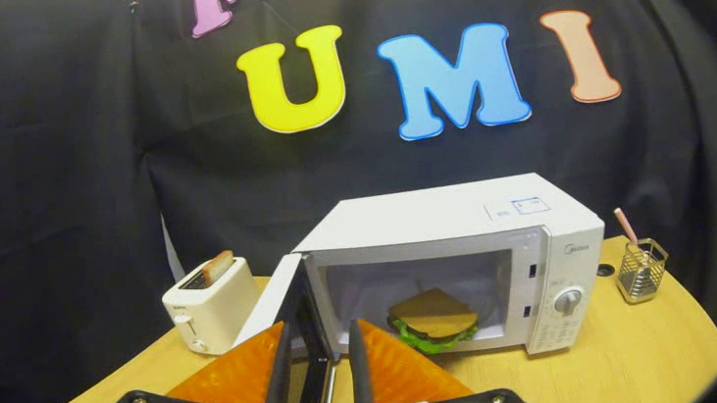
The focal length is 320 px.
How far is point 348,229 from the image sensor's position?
452 millimetres

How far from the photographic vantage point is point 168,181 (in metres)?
0.940

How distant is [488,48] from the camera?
66.9 centimetres

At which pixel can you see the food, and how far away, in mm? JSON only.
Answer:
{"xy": [434, 320], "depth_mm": 412}

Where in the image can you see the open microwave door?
(306, 382)

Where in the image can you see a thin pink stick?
(626, 225)

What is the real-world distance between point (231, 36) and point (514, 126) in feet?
2.823

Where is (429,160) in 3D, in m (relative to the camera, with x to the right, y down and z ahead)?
(0.176, -0.116, 0.776)

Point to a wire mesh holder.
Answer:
[641,270]

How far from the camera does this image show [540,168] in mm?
707

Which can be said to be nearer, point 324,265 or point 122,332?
point 324,265

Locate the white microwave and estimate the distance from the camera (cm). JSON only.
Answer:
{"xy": [461, 245], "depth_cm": 35.6}

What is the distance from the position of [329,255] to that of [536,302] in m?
0.283

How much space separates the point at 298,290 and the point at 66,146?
85.0 cm

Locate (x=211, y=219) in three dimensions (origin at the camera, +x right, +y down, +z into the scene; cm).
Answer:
(-46.7, 6.6, 94.9)

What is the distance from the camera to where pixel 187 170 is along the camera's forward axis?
93.8 cm

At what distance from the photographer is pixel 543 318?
1.126ft

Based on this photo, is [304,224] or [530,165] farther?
[304,224]

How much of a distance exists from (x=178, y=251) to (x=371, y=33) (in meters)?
1.035

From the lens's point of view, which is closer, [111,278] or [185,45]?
[111,278]

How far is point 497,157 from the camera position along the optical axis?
733 millimetres

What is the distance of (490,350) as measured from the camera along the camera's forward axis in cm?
41.8

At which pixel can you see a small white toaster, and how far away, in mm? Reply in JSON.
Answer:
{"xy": [209, 306], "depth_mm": 495}
